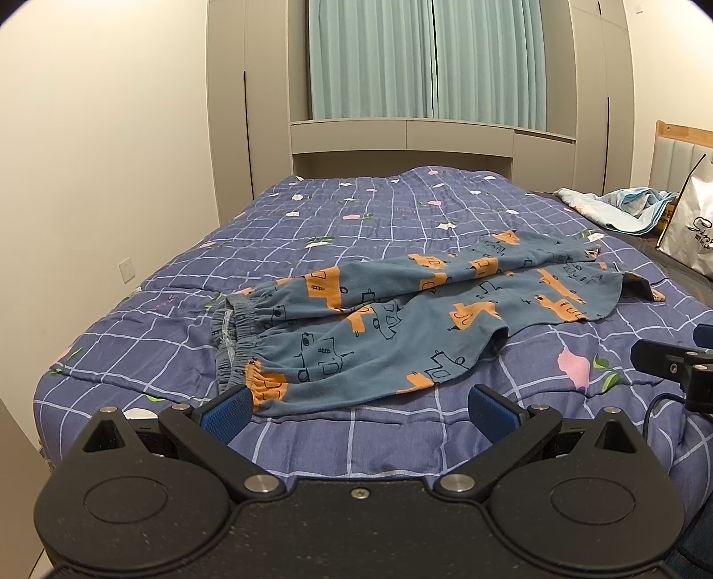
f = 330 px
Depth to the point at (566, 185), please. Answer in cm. Estimated at 178.3 centimeters.
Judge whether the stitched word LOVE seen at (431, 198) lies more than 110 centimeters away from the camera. I can't find the stitched word LOVE in this picture.
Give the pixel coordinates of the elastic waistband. (241, 339)
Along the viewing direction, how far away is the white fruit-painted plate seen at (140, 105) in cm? I don't see the white fruit-painted plate anywhere in the frame.
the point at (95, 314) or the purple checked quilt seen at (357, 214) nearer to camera That's the purple checked quilt seen at (357, 214).
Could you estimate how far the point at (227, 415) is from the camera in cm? I'd estimate 11.5 centimeters.
